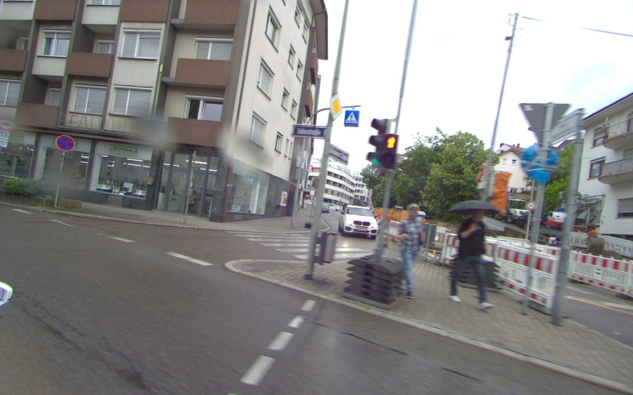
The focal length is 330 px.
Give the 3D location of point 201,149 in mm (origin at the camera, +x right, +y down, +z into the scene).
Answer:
(-5736, -2716, 16057)

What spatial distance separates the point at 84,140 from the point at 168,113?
17.5ft

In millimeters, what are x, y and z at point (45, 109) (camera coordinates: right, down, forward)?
(-14953, -5139, 17849)

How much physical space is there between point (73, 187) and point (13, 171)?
695cm

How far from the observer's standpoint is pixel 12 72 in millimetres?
18966

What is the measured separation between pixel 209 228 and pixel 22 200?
24.2ft

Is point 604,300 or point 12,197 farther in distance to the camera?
point 12,197

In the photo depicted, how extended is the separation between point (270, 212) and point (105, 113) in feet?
35.5

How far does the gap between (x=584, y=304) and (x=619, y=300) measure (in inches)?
94.1

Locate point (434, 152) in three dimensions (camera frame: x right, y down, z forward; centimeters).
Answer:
(1723, -775, 4834)

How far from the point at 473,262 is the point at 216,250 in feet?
20.1

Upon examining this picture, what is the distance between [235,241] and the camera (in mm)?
10579

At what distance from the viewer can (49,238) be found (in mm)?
7366

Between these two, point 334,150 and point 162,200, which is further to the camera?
point 162,200

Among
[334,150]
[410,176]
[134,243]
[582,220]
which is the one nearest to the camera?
[334,150]

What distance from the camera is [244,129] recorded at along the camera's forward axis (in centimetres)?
1721

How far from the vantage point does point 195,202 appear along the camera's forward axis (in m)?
21.8

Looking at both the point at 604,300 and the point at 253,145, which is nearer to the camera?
the point at 604,300

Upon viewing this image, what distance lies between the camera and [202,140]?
1568 cm

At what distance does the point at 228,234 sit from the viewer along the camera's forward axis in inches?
481

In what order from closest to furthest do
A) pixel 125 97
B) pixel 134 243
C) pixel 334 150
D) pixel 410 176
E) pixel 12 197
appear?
pixel 334 150
pixel 134 243
pixel 12 197
pixel 125 97
pixel 410 176

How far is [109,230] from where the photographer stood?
983cm

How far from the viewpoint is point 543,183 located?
5815mm
